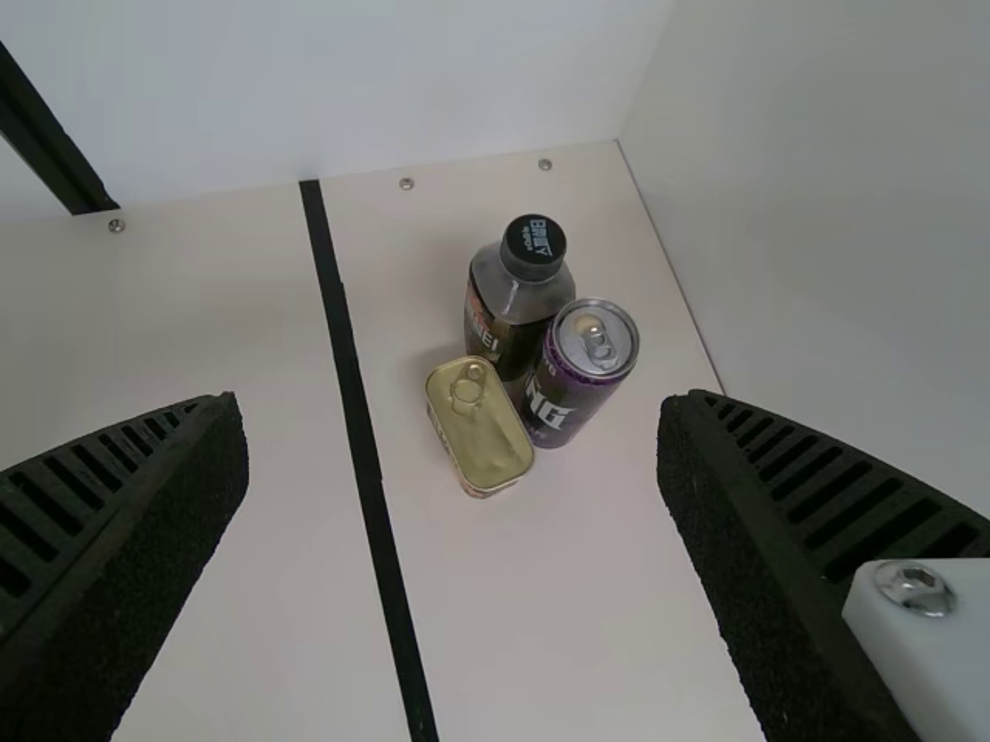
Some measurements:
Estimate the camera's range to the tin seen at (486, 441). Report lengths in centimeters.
about 44.5 cm
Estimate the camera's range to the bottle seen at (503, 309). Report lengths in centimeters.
about 40.3 cm
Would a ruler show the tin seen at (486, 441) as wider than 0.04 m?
yes
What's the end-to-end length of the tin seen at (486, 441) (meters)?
about 0.102 m
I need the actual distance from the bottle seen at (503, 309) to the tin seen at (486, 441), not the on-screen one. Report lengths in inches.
about 4.0 in
